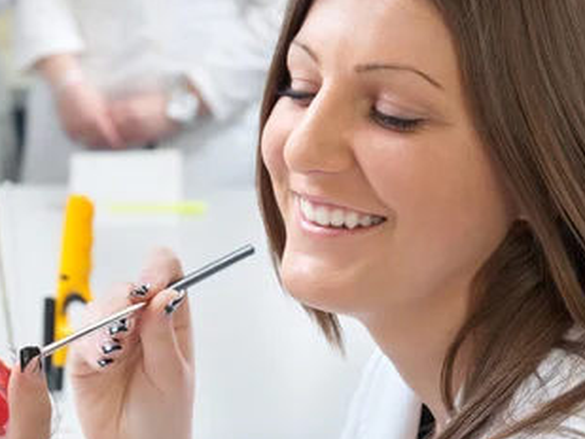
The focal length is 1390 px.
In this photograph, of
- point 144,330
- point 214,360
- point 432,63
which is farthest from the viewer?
point 214,360

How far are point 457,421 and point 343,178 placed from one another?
7.0 inches

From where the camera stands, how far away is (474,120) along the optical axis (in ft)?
2.95

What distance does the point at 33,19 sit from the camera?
2.83m

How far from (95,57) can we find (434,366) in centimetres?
200

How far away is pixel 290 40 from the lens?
1.05 metres

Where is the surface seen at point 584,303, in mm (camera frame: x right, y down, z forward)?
(190, 55, 923)

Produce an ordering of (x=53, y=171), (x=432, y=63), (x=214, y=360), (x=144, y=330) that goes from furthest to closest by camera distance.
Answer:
(x=53, y=171) > (x=214, y=360) > (x=144, y=330) > (x=432, y=63)

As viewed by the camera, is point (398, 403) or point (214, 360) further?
point (214, 360)

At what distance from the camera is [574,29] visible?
0.90 meters

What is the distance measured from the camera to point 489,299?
0.97 m

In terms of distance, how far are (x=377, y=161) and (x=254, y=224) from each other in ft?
4.54

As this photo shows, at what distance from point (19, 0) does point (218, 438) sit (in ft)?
5.40

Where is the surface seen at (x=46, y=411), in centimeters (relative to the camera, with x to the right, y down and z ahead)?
(-15, 12, 86)

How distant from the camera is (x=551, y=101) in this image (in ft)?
2.90

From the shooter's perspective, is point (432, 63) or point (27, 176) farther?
point (27, 176)

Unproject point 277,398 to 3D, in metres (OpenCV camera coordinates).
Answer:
(-0.02, 0.20, 1.56)

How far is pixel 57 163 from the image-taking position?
305 cm

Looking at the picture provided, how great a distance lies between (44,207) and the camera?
7.70 ft

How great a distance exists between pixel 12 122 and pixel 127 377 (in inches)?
96.9

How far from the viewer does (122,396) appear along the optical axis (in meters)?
1.10

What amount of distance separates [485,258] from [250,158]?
1913mm
